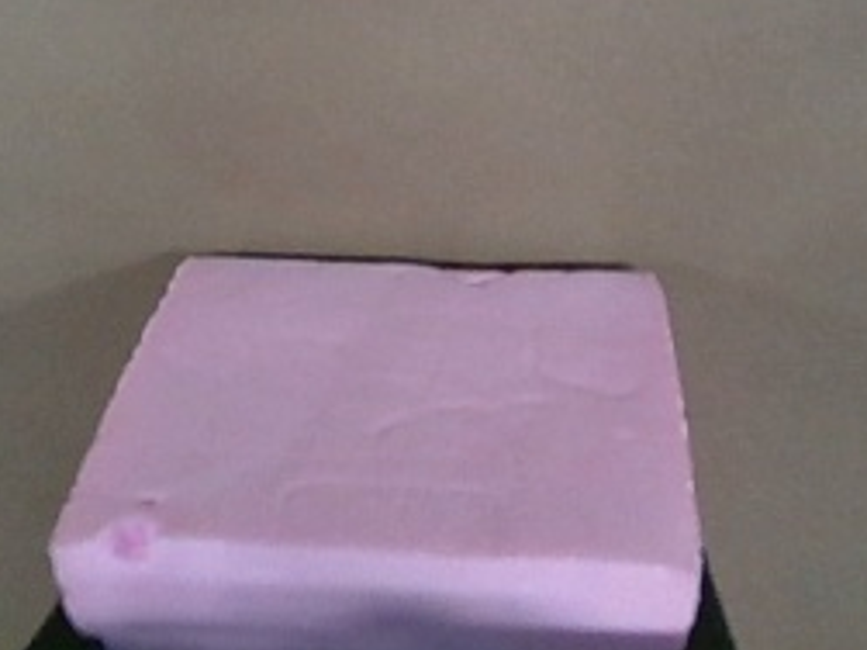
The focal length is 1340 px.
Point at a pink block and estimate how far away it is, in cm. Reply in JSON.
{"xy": [378, 544], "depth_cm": 12.2}
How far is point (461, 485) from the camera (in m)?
0.13
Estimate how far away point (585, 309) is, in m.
0.16
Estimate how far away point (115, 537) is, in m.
0.12
